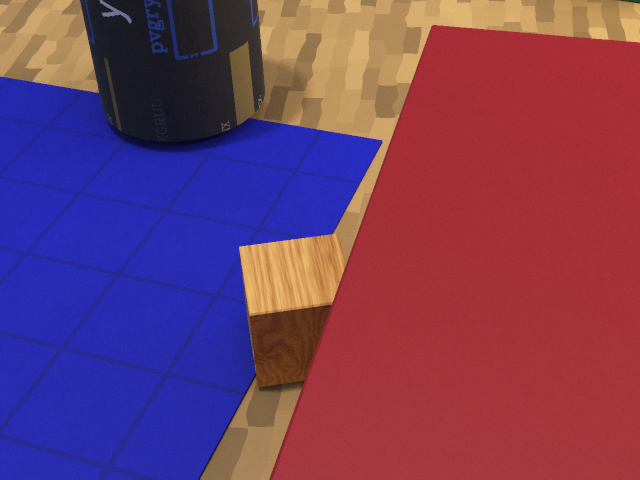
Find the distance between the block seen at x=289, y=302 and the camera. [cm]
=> approx. 31.7 cm
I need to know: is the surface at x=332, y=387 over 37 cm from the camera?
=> no
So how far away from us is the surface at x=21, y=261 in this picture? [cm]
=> approx. 39.1 cm
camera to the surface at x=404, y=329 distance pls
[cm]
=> approx. 21.9 cm
